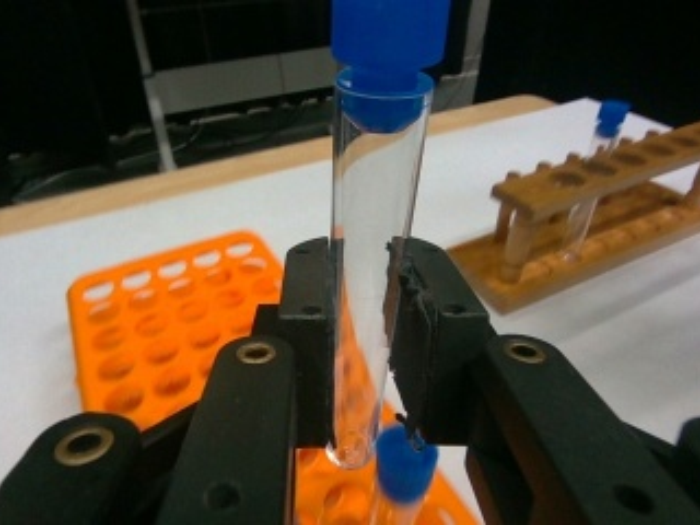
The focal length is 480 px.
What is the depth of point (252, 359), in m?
0.072
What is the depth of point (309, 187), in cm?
47.7
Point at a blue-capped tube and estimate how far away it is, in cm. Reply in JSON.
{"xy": [390, 31], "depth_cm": 5.1}
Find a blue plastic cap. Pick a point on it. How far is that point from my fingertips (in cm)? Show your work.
Where the fingertips would meet: at (358, 294), depth ~ 11.4 cm
Blue plastic cap: at (405, 464), depth ~ 10.1 cm
Ahead = object depth - fingertip depth = 10.1 - 11.4 = -1.3 cm
Right of the fingertips ~ 0.9 cm
Down from the fingertips ~ 3.5 cm
Distance = sqrt(ahead**2 + right**2 + down**2) = sqrt((-1.3)**2 + 0.9**2 + 3.5**2) = 3.8 cm
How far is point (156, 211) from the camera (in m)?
0.448
